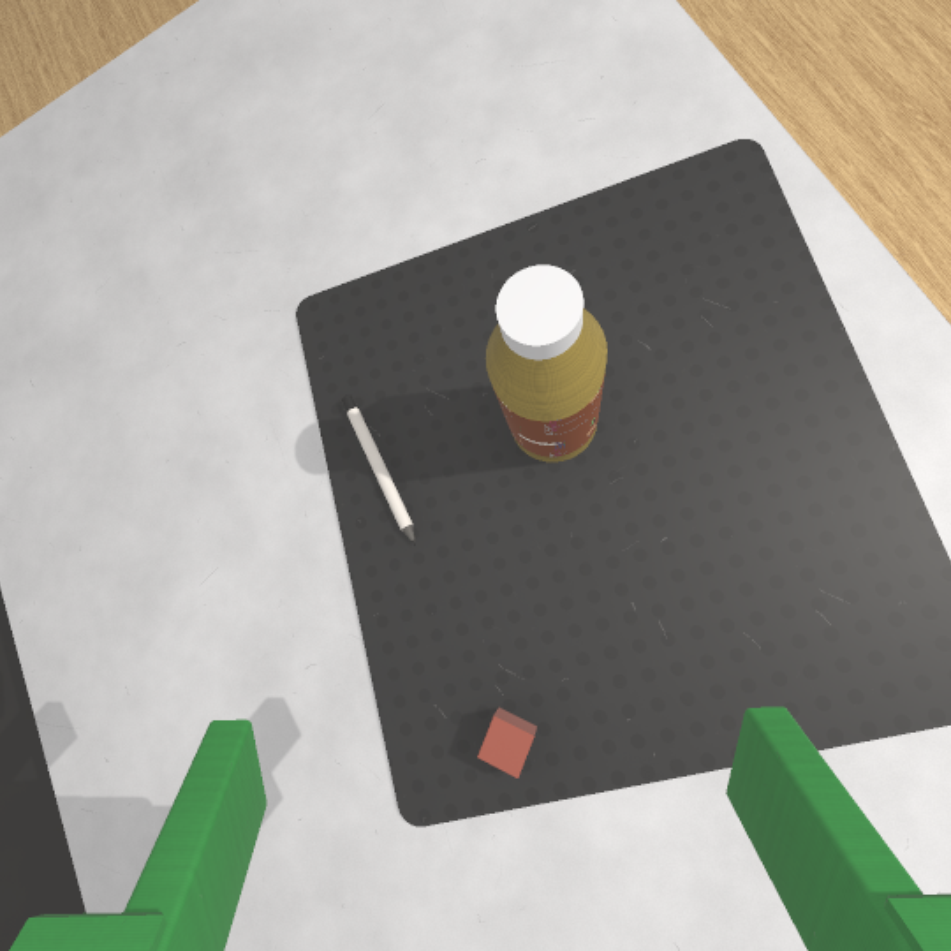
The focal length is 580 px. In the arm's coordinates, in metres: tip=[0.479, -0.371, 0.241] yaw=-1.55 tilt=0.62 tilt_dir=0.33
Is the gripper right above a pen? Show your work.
Pen: pixel (379, 467)
Spot straight below the gripper: (545, 647)
Error right in the picture ≈ -0.093 m
Error up in the picture ≈ 0.107 m
Picture right, in the arm's axes = (cos(yaw), sin(yaw)) = (cos(-1.55), sin(-1.55)) = (0.021, -1.000)
Picture up, in the arm's axes = (-sin(yaw), cos(yaw)) = (1.000, 0.021)
Move = error right × picture right + error up × picture up = -0.093 × (0.021, -1.000) + 0.107 × (1.000, 0.021) = (0.105, 0.095) m
Goal = tip + move = (0.479, -0.371) + (0.105, 0.095) = (0.584, -0.276) m
Distance to move = √(0.105² + 0.095²) = 0.142 m
Lined up (within 0.02 m)? 0.142 ≥ 0.02, so no
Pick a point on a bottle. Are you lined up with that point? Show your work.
Bottle: pixel (546, 363)
Spot straight below the gripper: (545, 647)
Error right in the picture ≈ 0.012 m
Error up in the picture ≈ 0.115 m
Picture right, in the arm's axes = (cos(yaw), sin(yaw)) = (cos(-1.55), sin(-1.55)) = (0.021, -1.000)
Picture up, in the arm's axes = (-sin(yaw), cos(yaw)) = (1.000, 0.021)
Move = error right × picture right + error up × picture up = 0.012 × (0.021, -1.000) + 0.115 × (1.000, 0.021) = (0.115, -0.010) m
Goal = tip + move = (0.479, -0.371) + (0.115, -0.010) = (0.594, -0.381) m
Distance to move = √(0.115² + (-0.010)²) = 0.115 m
Lined up (within 0.02 m)? 0.115 ≥ 0.02, so no
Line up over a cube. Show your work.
Cube: pixel (508, 742)
Spot straight below the gripper: (545, 647)
Error right in the picture ≈ -0.020 m
Error up in the picture ≈ -0.044 m
Picture right, in the arm's axes = (cos(yaw), sin(yaw)) = (cos(-1.55), sin(-1.55)) = (0.021, -1.000)
Picture up, in the arm's axes = (-sin(yaw), cos(yaw)) = (1.000, 0.021)
Move = error right × picture right + error up × picture up = -0.020 × (0.021, -1.000) + (-0.044) × (1.000, 0.021) = (-0.044, 0.019) m
Goal = tip + move = (0.479, -0.371) + (-0.044, 0.019) = (0.435, -0.352) m
Distance to move = √((-0.044)² + 0.019²) = 0.048 m
Lined up before moving (within 0.02 m)? 0.048 ≥ 0.02, so no
